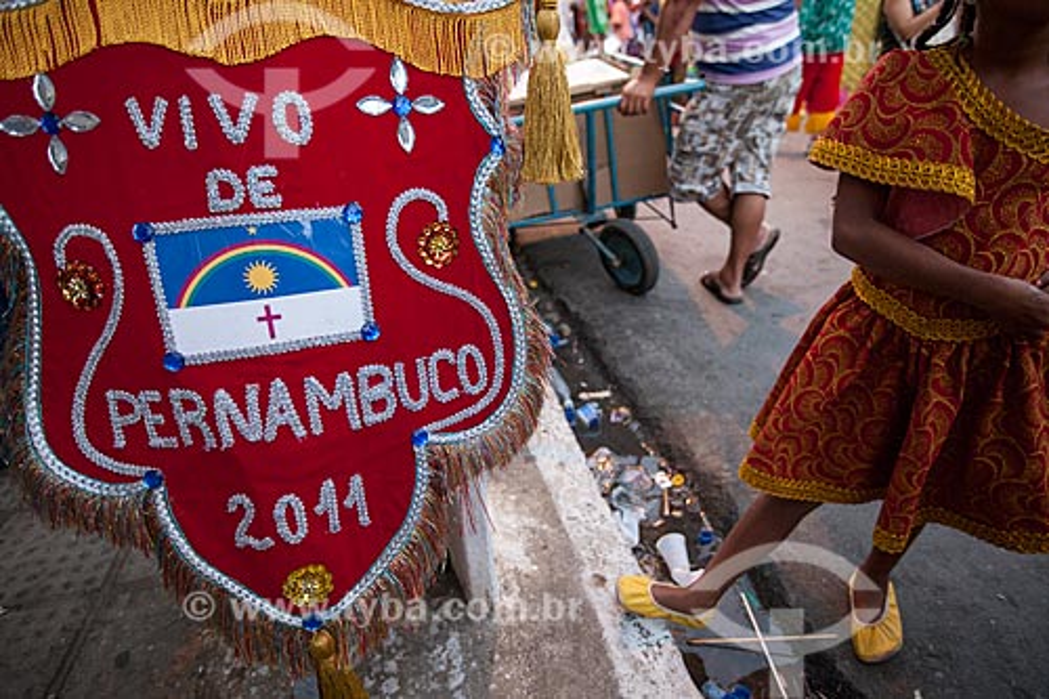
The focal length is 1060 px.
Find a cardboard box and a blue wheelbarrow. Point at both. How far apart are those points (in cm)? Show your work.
Cardboard box: pixel (626, 154), depth ~ 302.8 cm
Blue wheelbarrow: pixel (615, 185), depth ~ 303.5 cm
Gap in the image plane ~ 9.3 cm
Depth gap = 303.5 - 302.8 = 0.7 cm
Distance = sqrt(gap in the image plane**2 + depth gap**2) = sqrt(9.3**2 + 0.7**2) = 9.3 cm
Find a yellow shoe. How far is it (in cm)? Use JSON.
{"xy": [647, 603], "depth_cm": 188.3}
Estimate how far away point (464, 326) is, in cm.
152.2
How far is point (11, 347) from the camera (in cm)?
141.0
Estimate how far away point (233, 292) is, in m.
1.41
